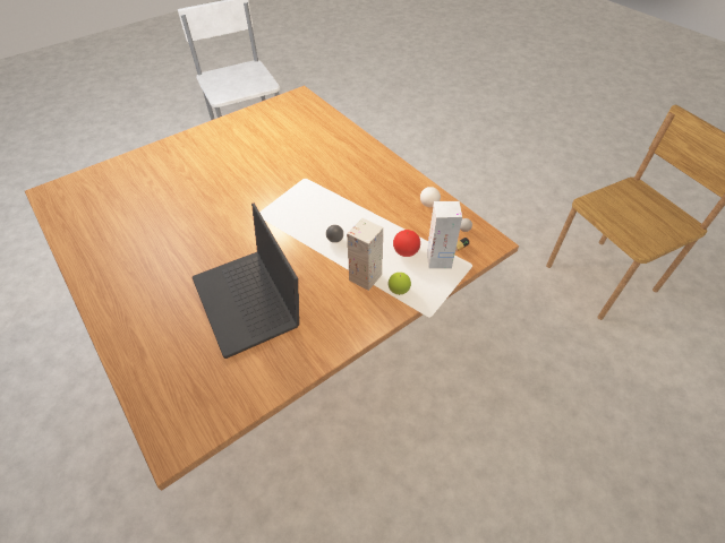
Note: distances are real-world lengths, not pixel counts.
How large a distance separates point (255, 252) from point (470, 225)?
0.669m

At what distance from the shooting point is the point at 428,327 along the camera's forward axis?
7.603 feet

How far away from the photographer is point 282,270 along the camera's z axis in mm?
1209

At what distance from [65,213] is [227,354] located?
0.847m

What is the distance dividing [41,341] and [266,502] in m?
1.402

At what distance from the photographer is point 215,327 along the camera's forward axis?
4.126 ft

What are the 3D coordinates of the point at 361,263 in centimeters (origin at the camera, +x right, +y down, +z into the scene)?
(-0.2, -2.3, 127.0)

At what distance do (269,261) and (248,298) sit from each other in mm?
117

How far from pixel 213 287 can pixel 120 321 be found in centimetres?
25.9

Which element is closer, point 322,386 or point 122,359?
point 122,359

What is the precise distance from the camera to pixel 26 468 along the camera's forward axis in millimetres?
1903

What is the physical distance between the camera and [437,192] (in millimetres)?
1528

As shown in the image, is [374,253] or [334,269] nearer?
[374,253]

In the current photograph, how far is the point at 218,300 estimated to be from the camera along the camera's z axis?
51.79 inches

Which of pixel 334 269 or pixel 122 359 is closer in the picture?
pixel 122 359

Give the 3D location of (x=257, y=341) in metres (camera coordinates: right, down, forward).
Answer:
(-0.274, 0.182, 1.229)

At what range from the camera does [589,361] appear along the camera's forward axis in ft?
7.179

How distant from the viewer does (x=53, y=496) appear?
183.6cm

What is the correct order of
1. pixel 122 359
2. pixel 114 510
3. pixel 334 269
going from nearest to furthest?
1. pixel 122 359
2. pixel 334 269
3. pixel 114 510

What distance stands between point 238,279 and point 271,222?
0.259 metres

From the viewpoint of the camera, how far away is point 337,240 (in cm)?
143.8

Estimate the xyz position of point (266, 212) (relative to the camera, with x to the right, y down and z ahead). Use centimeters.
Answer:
(-31.8, -19.8, 156.2)

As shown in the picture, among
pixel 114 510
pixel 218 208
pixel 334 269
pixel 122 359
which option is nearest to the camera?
pixel 122 359
